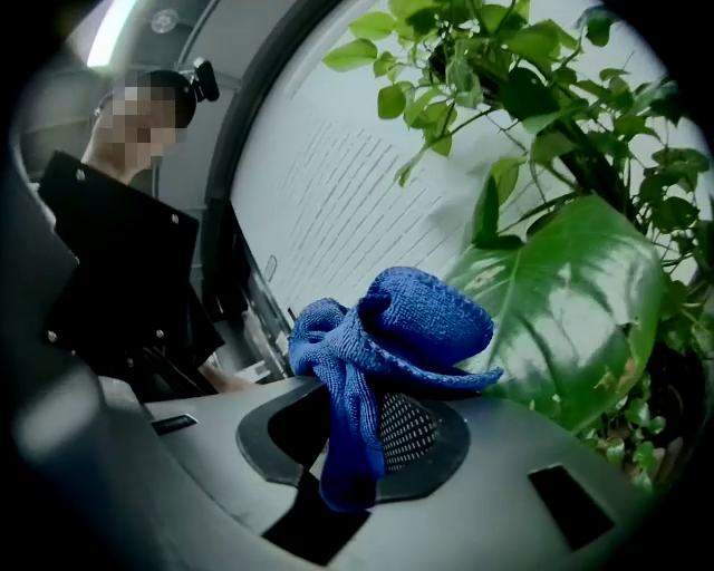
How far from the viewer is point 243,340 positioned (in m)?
2.80

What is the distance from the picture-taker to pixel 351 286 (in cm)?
92.7

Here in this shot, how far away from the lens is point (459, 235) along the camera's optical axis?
1.920 feet

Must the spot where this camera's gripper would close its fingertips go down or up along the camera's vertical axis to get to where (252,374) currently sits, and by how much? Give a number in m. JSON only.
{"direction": "down", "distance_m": 1.471}

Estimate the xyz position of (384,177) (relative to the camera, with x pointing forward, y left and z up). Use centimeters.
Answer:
(70.3, -12.2, 49.7)

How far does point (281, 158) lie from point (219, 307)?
3.22m

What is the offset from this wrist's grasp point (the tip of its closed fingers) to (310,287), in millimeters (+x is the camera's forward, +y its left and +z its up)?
(1021, 316, 36)

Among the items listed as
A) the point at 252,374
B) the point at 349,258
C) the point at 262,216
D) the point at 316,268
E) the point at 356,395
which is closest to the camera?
the point at 356,395

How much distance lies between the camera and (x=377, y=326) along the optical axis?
0.286 ft

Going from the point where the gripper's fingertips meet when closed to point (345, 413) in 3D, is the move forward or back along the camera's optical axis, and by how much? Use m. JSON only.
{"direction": "back", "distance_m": 0.029}

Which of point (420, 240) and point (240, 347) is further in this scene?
point (240, 347)

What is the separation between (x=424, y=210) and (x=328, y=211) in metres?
0.54

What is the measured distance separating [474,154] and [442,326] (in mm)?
766

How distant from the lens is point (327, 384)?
82 millimetres

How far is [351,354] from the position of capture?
8.1 centimetres

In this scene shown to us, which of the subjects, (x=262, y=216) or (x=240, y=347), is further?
(x=240, y=347)

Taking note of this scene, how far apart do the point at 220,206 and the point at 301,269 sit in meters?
2.00

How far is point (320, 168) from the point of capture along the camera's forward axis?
2.940ft

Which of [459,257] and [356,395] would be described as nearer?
[356,395]

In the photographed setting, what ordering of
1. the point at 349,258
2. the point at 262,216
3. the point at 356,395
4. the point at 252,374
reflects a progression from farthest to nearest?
the point at 252,374 → the point at 262,216 → the point at 349,258 → the point at 356,395

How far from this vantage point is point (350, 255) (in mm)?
896

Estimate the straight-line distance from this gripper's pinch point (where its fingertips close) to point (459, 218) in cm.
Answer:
68.5

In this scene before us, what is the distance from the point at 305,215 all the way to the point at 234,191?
1598 mm

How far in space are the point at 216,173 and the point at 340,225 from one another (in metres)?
2.13

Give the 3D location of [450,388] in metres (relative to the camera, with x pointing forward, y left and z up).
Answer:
(0.067, -0.044, -0.049)

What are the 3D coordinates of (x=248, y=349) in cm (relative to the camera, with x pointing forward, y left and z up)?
(273.8, 206.5, -122.4)

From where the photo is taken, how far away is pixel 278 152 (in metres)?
1.10
